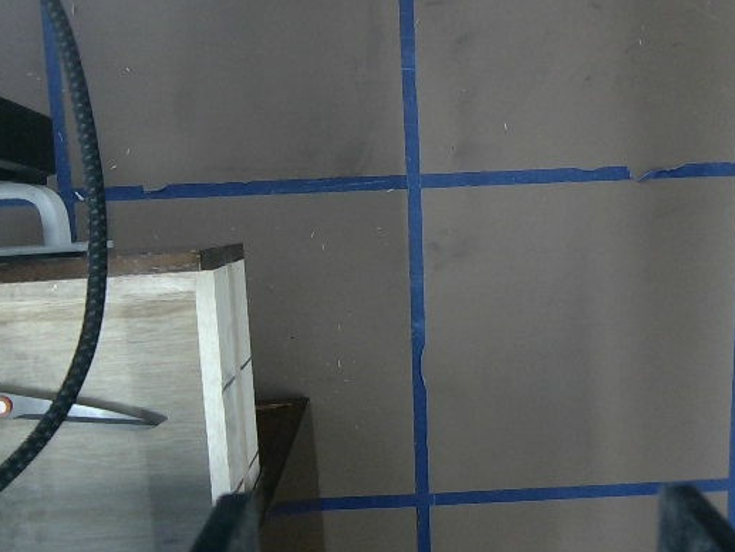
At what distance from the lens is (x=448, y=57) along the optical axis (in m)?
0.448

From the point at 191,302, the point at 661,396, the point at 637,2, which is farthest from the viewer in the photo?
the point at 661,396

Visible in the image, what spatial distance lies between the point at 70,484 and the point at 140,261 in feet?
0.471

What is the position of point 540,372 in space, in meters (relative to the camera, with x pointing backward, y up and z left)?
(-0.480, -0.071, -0.127)

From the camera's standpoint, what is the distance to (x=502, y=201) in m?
0.462

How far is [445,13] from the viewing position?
1.456 ft

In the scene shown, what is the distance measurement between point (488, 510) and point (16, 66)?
1.515 ft

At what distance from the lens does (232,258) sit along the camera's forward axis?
33.0cm

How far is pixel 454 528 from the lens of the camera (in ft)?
1.644

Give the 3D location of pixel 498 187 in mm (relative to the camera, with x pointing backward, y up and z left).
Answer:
(-461, 63, -92)

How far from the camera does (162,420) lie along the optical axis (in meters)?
0.367

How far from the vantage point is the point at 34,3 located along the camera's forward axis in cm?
45.2

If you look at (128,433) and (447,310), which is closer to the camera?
(128,433)

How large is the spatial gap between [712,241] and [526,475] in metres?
0.220

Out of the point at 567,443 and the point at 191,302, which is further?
the point at 567,443

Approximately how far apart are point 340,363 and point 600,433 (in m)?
0.201

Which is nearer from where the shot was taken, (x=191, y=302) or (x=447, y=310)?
(x=191, y=302)

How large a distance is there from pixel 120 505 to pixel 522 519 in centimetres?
29.0

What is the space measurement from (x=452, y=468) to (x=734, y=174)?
11.61 inches

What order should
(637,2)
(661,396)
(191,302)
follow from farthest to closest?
(661,396) → (637,2) → (191,302)

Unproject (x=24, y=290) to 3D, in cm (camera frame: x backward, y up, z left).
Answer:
(-33.8, -0.7, 17.0)

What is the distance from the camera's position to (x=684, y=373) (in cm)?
47.7

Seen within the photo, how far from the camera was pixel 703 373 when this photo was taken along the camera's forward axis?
47.7 cm
